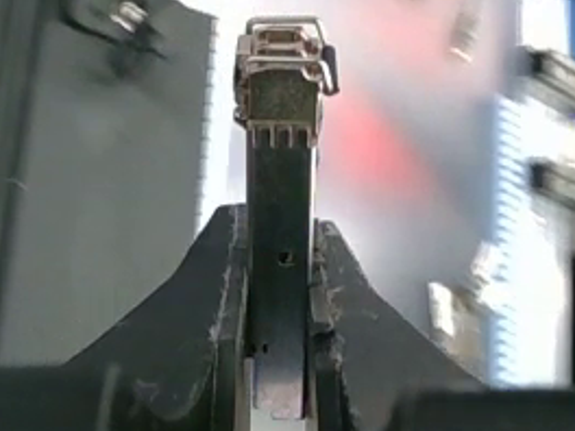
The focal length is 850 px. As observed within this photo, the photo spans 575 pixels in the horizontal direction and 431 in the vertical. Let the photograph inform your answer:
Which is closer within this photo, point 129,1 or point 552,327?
point 129,1

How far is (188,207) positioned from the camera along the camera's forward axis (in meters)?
0.49

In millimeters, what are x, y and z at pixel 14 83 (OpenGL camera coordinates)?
(-136, 66, -417)

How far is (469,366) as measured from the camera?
0.68m

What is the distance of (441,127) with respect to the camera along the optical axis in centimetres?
68.4

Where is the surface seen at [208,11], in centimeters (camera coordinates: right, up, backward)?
(-4.8, 12.4, -50.6)

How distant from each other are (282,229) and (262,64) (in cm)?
2.2

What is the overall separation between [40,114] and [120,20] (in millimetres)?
70

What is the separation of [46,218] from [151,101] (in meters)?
0.09

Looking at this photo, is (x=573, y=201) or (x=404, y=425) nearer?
(x=404, y=425)

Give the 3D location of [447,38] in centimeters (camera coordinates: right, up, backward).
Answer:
(13.4, 14.9, -69.9)

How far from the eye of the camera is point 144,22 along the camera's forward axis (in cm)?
46.3

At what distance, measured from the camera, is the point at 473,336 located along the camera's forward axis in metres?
0.69

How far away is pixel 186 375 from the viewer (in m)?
0.08

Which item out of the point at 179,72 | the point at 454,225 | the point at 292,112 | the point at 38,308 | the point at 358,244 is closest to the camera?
the point at 292,112

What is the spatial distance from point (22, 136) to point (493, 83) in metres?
0.46

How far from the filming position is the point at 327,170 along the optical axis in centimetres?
58.0

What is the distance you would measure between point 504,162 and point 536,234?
0.08 m

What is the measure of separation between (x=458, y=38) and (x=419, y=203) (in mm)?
156

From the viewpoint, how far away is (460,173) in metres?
0.70

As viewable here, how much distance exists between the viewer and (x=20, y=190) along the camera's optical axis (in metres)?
0.42

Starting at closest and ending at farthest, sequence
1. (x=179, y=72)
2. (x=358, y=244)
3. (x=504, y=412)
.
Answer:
(x=504, y=412) → (x=179, y=72) → (x=358, y=244)

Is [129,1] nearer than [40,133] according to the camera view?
No
